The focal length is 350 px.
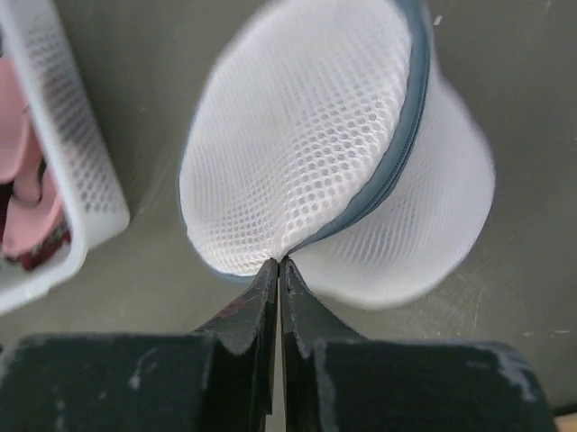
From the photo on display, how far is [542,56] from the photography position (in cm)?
26.5

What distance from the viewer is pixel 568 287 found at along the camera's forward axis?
0.898 ft

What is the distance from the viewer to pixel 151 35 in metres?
0.36

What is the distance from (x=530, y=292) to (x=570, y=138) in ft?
0.41

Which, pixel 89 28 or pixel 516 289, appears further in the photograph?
pixel 89 28

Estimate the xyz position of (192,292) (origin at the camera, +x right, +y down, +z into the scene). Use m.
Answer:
(-0.102, 0.077, 0.374)

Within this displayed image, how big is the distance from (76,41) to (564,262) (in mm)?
521

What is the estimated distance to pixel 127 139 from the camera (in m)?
0.38

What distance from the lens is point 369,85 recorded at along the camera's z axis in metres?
0.15

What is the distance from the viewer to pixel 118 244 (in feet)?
1.30

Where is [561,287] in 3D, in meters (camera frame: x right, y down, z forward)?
(0.215, 0.054, 0.275)

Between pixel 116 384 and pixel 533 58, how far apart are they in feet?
1.11

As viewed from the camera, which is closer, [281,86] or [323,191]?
[323,191]

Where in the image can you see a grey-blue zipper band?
(397,162)

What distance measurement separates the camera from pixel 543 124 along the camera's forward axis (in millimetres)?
269

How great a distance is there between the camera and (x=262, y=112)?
0.601ft

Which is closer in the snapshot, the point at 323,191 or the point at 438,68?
the point at 323,191

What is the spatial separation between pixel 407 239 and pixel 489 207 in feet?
0.45
